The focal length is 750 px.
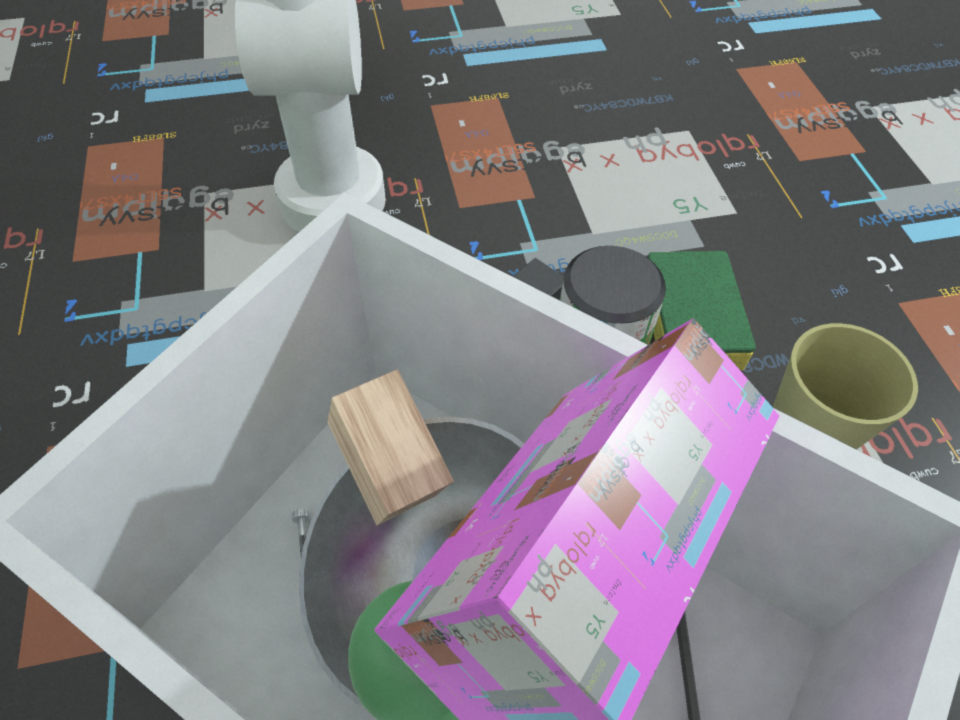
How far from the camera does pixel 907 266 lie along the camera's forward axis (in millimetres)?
656

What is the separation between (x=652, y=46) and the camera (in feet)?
2.779

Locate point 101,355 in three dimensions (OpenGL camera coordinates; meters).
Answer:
(-0.298, 0.004, -0.589)

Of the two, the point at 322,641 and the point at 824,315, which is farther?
the point at 824,315

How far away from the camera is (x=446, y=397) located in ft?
1.772

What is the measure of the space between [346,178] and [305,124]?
2.61 inches

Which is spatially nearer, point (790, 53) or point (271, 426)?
point (271, 426)

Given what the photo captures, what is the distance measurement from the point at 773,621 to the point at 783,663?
1.00 inches

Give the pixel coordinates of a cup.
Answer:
(846, 383)

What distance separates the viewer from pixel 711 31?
86.6 cm

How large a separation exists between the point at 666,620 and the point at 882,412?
1.069ft

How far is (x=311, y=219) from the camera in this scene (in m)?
0.644

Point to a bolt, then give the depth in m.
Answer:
(301, 520), 0.500 m

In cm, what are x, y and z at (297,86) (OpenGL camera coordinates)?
(-13.5, 20.2, -55.2)

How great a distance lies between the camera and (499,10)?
88.6cm

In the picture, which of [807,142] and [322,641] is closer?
[322,641]

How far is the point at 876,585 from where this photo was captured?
1.314ft

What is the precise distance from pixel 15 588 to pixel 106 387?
156 millimetres

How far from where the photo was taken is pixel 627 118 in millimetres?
771
